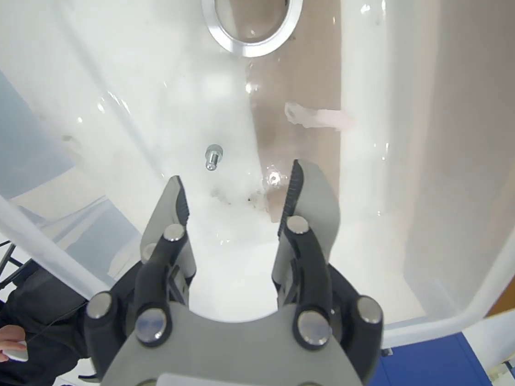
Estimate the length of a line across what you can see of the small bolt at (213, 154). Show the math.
True span ≈ 2.0 cm
Edge pixels: (206, 168), (218, 145)
Apparent span = sqrt((218 - 206)^2 + (168 - 145)^2) = 26 px
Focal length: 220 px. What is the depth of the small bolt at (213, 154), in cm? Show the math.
Depth = focal length * true span / apparent span = 220 * 2.0 / 26 = 16.9 cm
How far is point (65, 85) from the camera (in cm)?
13.6
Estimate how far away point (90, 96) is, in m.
0.142
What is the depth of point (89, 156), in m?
0.166
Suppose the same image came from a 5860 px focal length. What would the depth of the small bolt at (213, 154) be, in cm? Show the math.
Depth = focal length * true span / apparent span = 5860 * 2.0 / 26 = 450.8 cm
